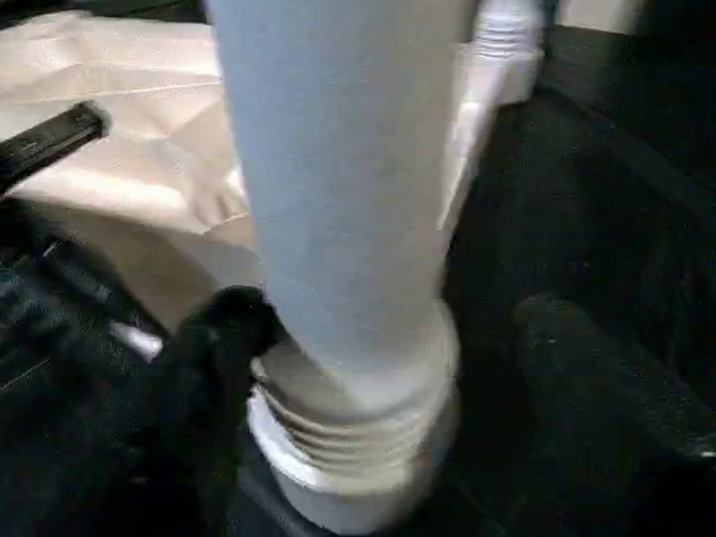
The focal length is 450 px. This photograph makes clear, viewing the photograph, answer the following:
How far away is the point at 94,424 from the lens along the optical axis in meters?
0.186

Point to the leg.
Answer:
[335, 198]

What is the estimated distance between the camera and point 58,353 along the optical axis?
21.3 cm

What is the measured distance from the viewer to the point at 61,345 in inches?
8.53

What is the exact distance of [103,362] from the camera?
0.687ft
